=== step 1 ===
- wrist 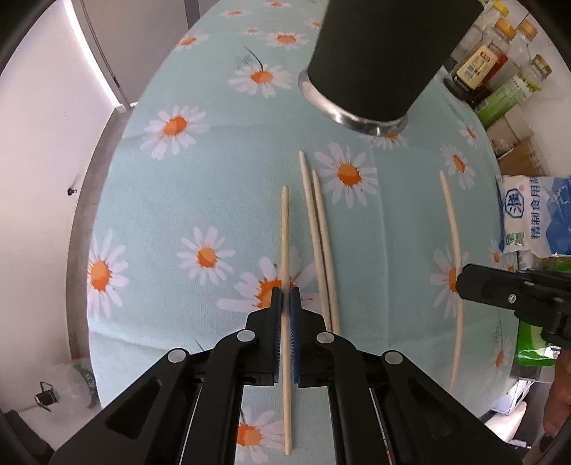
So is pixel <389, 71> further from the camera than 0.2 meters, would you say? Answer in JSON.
{"value": false}
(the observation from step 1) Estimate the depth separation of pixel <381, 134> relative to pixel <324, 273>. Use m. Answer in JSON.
{"value_m": 0.034}
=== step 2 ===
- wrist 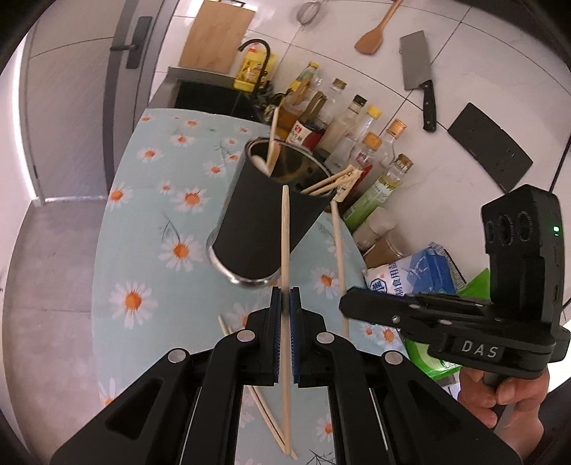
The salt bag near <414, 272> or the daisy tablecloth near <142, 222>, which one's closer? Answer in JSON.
{"value": "daisy tablecloth"}
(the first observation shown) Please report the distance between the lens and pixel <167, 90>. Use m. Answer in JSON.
{"value_m": 0.161}
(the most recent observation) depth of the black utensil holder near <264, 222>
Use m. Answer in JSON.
{"value_m": 0.214}
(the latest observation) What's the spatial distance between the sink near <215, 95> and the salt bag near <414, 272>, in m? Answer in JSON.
{"value_m": 1.053}
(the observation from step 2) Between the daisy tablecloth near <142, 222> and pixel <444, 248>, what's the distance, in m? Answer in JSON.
{"value_m": 0.523}
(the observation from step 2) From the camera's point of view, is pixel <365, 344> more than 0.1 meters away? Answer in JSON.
{"value": true}
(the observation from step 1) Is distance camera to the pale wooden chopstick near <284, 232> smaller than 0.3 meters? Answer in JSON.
{"value": true}
